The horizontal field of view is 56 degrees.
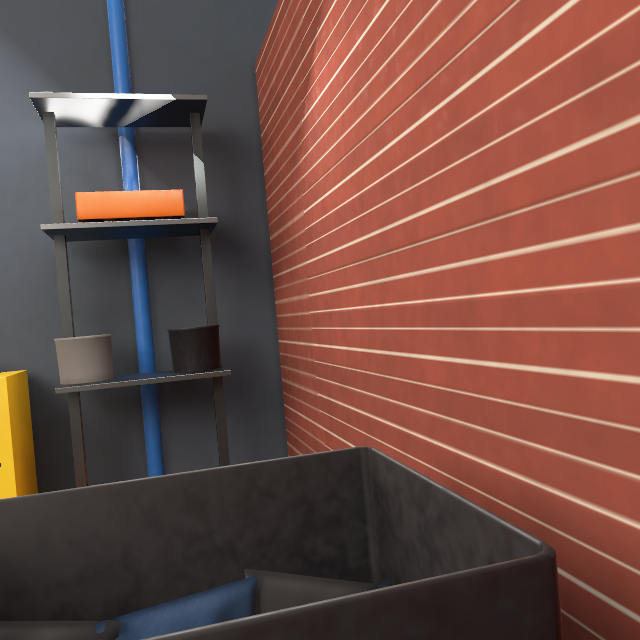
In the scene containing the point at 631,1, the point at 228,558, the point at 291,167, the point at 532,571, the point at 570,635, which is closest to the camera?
the point at 532,571

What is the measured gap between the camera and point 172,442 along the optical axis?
3.37 metres

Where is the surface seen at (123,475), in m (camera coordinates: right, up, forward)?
(-1.077, -0.852, 3.302)

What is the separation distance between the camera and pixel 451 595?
2.260 ft

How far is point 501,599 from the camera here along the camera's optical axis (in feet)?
2.31

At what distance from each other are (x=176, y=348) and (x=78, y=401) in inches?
21.10

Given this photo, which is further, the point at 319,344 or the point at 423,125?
the point at 319,344

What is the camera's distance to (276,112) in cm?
308.3

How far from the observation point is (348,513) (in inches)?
54.09

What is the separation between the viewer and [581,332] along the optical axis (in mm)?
1007

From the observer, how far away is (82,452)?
294.6 cm

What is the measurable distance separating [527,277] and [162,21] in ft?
9.97

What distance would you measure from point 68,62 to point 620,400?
3.32m

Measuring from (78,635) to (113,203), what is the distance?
223.1 centimetres

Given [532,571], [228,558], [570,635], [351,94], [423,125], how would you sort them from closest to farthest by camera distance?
1. [532,571]
2. [570,635]
3. [228,558]
4. [423,125]
5. [351,94]

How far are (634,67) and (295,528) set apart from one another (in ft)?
3.54

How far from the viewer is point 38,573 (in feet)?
3.95

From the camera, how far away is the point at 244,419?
348.0 centimetres

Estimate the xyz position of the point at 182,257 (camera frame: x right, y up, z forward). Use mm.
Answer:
(-775, 352, 3399)

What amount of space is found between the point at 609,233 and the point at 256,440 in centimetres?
282.1

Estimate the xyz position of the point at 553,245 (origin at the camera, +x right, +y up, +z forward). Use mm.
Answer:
(410, 131, 1058)

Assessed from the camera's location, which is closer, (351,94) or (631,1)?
(631,1)
